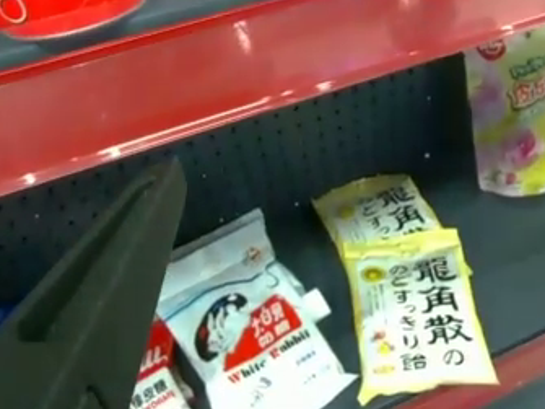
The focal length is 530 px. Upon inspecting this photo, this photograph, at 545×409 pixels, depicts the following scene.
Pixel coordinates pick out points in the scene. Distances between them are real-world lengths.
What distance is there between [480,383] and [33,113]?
439 millimetres

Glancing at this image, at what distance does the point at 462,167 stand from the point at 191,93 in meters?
0.566

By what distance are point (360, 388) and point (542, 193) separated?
1.154ft

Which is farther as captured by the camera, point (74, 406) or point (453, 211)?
point (453, 211)

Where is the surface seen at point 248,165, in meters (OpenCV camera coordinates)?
(-0.025, -0.045, 0.637)

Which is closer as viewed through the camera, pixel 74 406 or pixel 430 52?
pixel 74 406

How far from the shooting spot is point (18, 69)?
7.95 inches

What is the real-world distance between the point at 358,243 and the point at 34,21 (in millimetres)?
473

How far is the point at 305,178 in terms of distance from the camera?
2.214ft

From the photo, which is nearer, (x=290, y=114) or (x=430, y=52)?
(x=430, y=52)

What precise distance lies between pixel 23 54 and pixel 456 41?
16.9 centimetres

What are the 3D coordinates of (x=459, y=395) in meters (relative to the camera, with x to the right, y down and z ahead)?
(0.182, 0.186, 0.498)

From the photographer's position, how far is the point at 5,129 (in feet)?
0.674

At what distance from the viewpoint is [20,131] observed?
206 millimetres

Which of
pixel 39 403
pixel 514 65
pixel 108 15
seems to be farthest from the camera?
pixel 514 65

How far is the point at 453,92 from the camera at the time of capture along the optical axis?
66.2 cm

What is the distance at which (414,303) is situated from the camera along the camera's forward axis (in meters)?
0.543

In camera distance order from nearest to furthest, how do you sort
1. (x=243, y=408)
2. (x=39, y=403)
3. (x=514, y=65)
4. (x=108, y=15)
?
(x=39, y=403) → (x=108, y=15) → (x=243, y=408) → (x=514, y=65)

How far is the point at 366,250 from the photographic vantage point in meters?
0.610

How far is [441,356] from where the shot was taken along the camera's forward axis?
1.630 feet

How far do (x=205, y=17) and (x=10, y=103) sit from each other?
2.97 inches

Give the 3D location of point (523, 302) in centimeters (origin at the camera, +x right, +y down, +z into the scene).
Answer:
(27.1, 10.7, 54.4)

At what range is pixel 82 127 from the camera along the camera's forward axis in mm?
209
